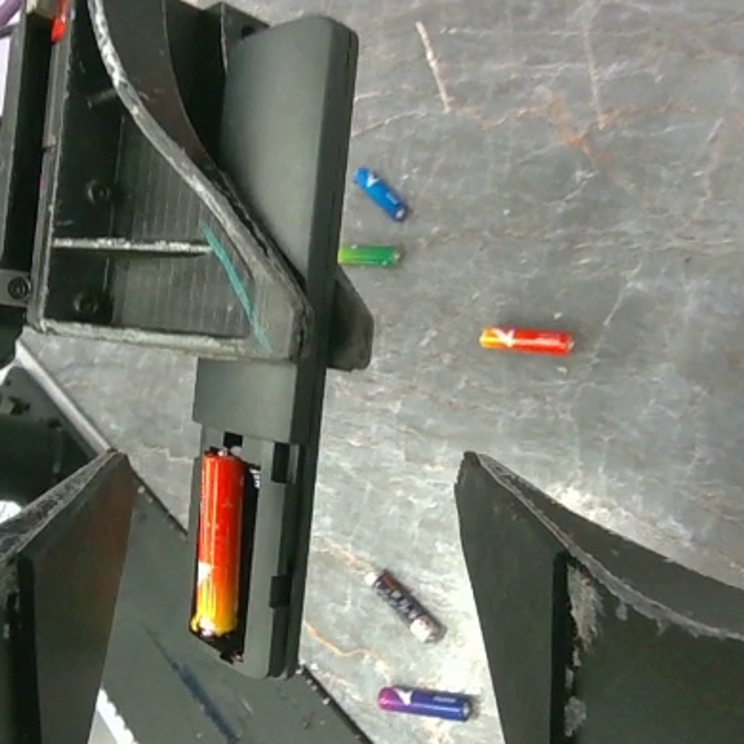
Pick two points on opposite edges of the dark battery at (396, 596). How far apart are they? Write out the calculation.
Physical size ≈ 4.3 cm
Endpoints: (374, 573), (436, 639)
Apparent size = sqrt((436 - 374)^2 + (639 - 573)^2) = 91 px
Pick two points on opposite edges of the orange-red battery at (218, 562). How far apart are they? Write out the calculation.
Physical size ≈ 4.4 cm
Endpoints: (214, 638), (225, 453)
Apparent size = sqrt((225 - 214)^2 + (638 - 453)^2) = 185 px
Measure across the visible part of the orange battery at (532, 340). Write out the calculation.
Physical size ≈ 4.2 cm
Endpoints: (481, 337), (572, 344)
Apparent size = sqrt((572 - 481)^2 + (344 - 337)^2) = 91 px
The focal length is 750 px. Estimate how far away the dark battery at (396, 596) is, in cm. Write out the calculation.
Distance from the camera = focal length * physical size / apparent size = 750 * 4.3 / 91 = 35.4 cm
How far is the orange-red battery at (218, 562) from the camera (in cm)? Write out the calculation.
Distance from the camera = focal length * physical size / apparent size = 750 * 4.4 / 185 = 17.8 cm
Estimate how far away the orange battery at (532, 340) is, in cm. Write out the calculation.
Distance from the camera = focal length * physical size / apparent size = 750 * 4.2 / 91 = 34.6 cm
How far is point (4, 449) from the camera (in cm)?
50.2
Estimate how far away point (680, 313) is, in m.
0.313
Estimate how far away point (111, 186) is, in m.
0.199
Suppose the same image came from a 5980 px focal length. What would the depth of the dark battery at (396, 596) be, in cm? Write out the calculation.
Distance from the camera = focal length * physical size / apparent size = 5980 * 4.3 / 91 = 282.6 cm
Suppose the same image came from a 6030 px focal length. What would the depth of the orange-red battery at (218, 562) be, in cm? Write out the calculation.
Distance from the camera = focal length * physical size / apparent size = 6030 * 4.4 / 185 = 143.4 cm
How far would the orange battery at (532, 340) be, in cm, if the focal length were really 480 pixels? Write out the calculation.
Distance from the camera = focal length * physical size / apparent size = 480 * 4.2 / 91 = 22.2 cm
